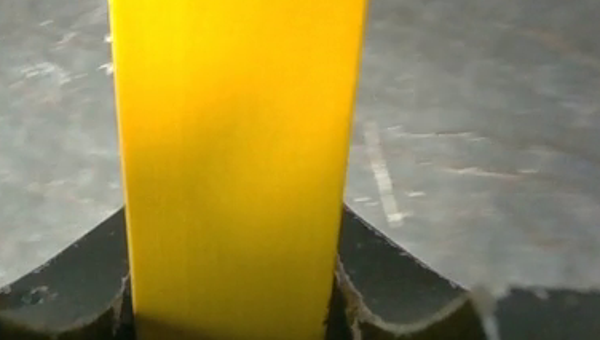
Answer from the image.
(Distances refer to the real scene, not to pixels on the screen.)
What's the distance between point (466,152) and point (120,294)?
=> 0.396m
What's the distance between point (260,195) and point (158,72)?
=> 0.017m
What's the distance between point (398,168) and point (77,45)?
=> 0.262m
